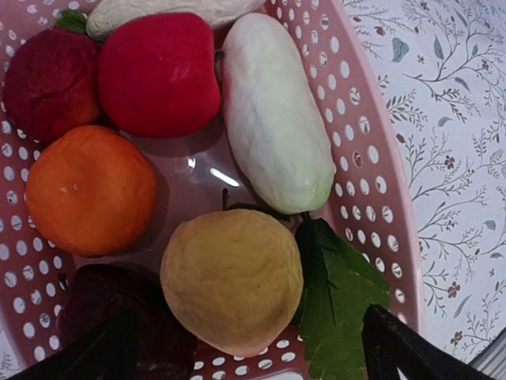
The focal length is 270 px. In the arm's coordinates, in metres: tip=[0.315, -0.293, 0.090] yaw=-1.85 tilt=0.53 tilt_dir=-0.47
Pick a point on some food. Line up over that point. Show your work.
Food: at (231, 272)
Spot straight below the gripper: (248, 312)
Offset right in the picture ≈ -0.007 m
Offset up in the picture ≈ 0.018 m
Picture right, in the arm's axes = (cos(yaw), sin(yaw)) = (cos(-1.85), sin(-1.85)) = (-0.276, -0.961)
Picture up, in the arm's axes = (-sin(yaw), cos(yaw)) = (0.961, -0.276)
Move = offset right · picture right + offset up · picture up = -0.007 · (-0.276, -0.961) + 0.018 · (0.961, -0.276) = (0.019, 0.002) m
New position = tip + move = (0.315, -0.293) + (0.019, 0.002) = (0.334, -0.291) m
Length of the move = √(0.019² + 0.002²) = 0.019 m
Lined up to begin with (within 0.02 m)? 0.019 < 0.02, so yes
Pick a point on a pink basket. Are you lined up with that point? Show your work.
Pink basket: at (369, 211)
Spot straight below the gripper: (248, 312)
Offset right in the picture ≈ 0.066 m
Offset up in the picture ≈ 0.041 m
Picture right, in the arm's axes = (cos(yaw), sin(yaw)) = (cos(-1.85), sin(-1.85)) = (-0.276, -0.961)
Picture up, in the arm's axes = (-sin(yaw), cos(yaw)) = (0.961, -0.276)
Move = offset right · picture right + offset up · picture up = 0.066 · (-0.276, -0.961) + 0.041 · (0.961, -0.276) = (0.021, -0.075) m
New position = tip + move = (0.315, -0.293) + (0.021, -0.075) = (0.336, -0.368) m
Length of the move = √(0.021² + (-0.075)²) = 0.078 m
Lined up (within 0.02 m)? 0.078 ≥ 0.02, so no
